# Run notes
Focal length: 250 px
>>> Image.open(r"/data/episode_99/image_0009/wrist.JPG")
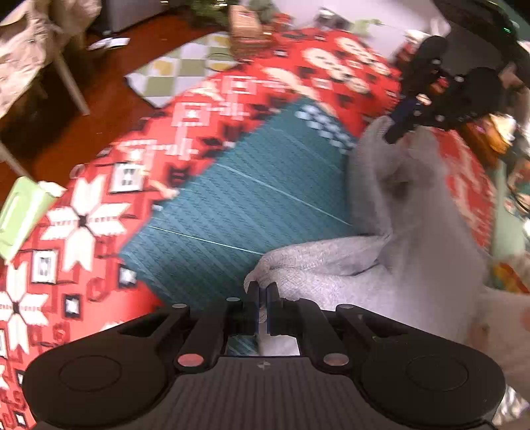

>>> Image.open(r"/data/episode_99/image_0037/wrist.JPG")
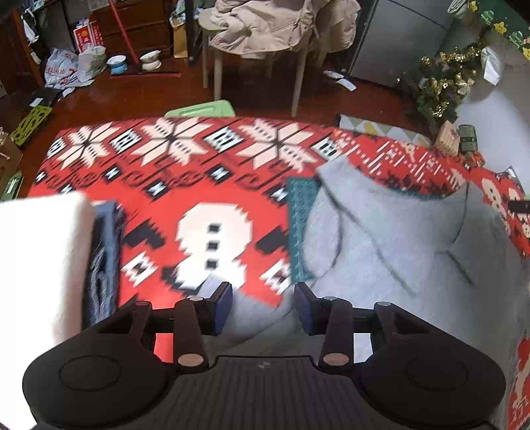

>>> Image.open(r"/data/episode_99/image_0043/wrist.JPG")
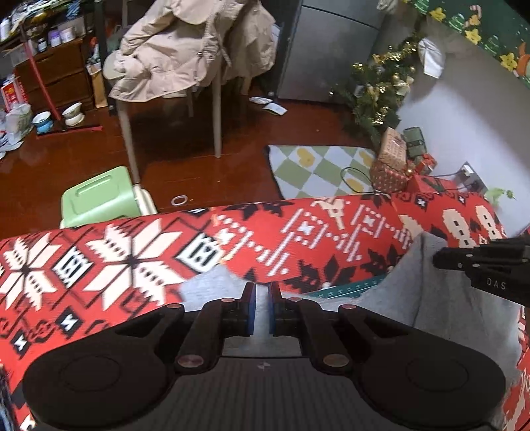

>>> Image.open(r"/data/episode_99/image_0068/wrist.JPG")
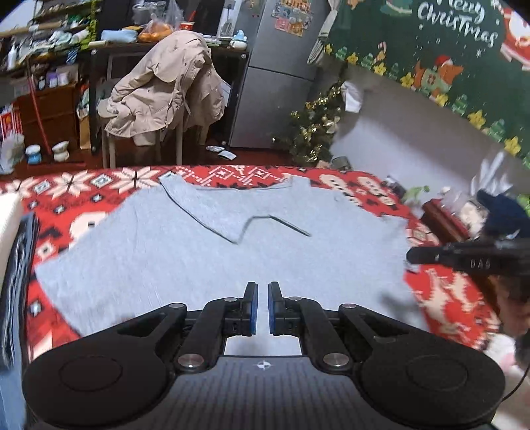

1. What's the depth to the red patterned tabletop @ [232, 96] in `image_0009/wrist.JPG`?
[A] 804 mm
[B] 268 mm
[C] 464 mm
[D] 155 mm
[B]
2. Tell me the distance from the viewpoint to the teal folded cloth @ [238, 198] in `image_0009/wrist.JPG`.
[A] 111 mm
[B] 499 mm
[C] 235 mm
[C]
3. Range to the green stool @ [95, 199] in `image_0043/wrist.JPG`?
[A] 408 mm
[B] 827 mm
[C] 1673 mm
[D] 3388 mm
[A]
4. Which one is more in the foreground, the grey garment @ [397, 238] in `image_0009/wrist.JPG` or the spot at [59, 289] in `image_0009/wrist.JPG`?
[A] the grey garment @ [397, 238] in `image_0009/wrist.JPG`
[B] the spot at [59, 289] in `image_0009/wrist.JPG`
[B]
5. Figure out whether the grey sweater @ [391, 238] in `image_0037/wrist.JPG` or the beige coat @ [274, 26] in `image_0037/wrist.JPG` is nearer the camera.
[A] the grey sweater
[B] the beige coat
[A]
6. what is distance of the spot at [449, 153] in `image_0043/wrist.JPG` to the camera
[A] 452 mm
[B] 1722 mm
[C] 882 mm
[C]
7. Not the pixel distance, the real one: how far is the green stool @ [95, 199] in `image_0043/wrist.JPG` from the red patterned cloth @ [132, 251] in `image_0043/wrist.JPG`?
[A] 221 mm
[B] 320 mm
[B]
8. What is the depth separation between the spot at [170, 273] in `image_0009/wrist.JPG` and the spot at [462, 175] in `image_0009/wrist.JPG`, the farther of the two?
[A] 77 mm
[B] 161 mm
[B]
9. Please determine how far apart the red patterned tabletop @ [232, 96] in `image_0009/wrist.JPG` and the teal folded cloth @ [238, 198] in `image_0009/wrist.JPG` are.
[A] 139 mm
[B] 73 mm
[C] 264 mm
[A]
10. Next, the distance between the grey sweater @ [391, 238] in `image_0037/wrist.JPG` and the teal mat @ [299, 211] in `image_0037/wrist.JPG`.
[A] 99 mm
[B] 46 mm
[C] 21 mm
[A]
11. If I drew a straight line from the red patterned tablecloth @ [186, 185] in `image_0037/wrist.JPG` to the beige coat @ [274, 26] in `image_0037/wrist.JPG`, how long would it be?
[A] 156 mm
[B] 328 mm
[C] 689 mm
[C]
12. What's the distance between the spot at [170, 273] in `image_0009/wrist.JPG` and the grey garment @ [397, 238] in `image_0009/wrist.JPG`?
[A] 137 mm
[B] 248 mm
[B]
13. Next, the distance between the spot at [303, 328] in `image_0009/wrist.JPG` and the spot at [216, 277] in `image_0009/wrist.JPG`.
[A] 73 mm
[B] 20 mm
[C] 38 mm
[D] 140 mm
[D]
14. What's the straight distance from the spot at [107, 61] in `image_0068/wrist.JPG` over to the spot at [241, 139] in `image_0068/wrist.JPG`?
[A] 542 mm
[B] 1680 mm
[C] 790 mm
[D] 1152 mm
[D]
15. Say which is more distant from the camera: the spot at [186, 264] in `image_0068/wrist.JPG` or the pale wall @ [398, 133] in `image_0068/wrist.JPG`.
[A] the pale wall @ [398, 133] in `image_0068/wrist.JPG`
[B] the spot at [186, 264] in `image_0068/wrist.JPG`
[A]
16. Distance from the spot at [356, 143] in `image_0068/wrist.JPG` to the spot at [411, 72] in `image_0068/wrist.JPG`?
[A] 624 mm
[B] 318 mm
[A]
